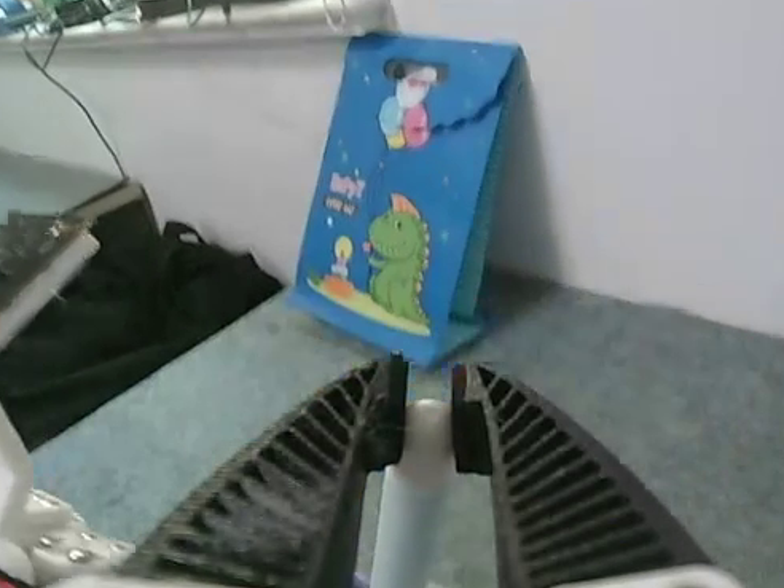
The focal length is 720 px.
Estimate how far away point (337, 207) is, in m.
0.628
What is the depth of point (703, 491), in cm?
41.0
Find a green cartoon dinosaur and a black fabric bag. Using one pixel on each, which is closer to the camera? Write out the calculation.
Green cartoon dinosaur: at (397, 266), depth ~ 57.9 cm
Black fabric bag: at (133, 313), depth ~ 92.8 cm
Compare the depths: 57.9 < 92.8
Closer to the camera: green cartoon dinosaur
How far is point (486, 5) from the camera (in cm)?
54.0
